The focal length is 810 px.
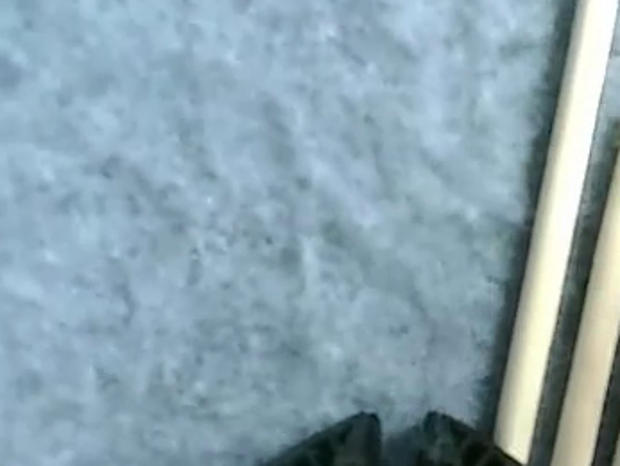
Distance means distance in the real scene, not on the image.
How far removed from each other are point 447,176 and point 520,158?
0.011 metres

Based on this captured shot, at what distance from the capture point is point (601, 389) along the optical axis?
4.31 inches

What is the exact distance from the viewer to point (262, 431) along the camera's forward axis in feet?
0.370

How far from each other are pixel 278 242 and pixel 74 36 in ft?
0.119

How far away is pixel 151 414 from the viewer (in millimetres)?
112

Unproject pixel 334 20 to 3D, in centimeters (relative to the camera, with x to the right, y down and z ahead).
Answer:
(0.3, -2.8, 11.1)

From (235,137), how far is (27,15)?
0.029 metres

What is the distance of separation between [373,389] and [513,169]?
0.037 metres

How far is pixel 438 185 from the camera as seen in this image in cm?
11.2

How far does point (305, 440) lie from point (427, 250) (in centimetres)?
3.1

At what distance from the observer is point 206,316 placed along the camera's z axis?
0.112 metres

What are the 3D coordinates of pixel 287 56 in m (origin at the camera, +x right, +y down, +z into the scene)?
(-0.003, -0.023, 0.111)

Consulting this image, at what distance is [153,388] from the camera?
0.112 metres

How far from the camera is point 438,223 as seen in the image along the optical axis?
112 millimetres

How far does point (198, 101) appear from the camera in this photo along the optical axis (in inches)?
4.37

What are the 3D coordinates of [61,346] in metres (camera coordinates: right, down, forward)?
(-0.032, 0.015, 0.112)

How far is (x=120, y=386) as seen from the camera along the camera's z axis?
11.2 cm
